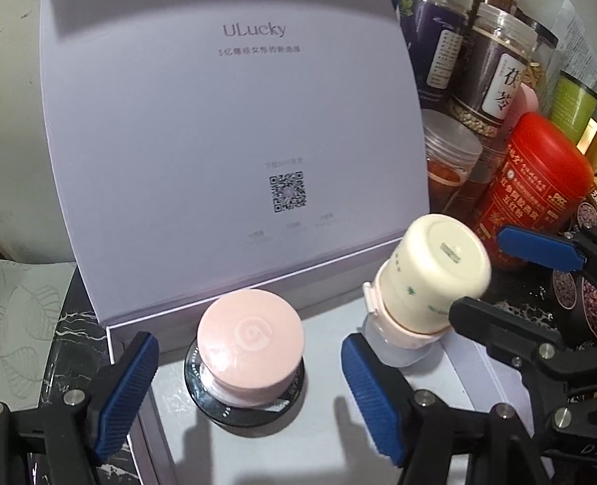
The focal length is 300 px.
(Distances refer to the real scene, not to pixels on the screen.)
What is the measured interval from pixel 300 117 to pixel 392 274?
0.307ft

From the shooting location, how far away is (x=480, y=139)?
0.742ft

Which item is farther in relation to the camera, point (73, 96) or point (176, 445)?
point (176, 445)

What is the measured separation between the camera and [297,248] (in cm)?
16.4

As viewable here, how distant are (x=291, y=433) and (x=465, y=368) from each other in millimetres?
138

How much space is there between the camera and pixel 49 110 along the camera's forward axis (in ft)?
0.308

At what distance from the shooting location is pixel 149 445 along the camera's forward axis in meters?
0.117

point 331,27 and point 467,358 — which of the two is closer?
point 331,27

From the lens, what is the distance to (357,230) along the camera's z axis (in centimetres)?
18.0

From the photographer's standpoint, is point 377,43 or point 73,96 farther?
point 377,43

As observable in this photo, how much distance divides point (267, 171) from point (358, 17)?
121 millimetres

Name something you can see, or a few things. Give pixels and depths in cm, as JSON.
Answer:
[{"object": "cream bottle", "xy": [434, 282], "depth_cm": 12.9}, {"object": "open lavender ULucky gift box", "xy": [296, 480], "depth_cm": 14.2}, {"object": "pink-lidded jar", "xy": [250, 354], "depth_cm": 12.7}, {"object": "box lid", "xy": [232, 134], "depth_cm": 13.5}]

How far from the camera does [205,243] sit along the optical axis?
142 mm

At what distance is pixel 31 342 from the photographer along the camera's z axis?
0.368 m

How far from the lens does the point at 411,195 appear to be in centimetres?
19.5

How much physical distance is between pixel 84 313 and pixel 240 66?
20.1cm

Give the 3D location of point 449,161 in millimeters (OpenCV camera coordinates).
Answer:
(109, -57, 193)

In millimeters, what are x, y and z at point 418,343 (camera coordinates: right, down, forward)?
(72, 57, 161)
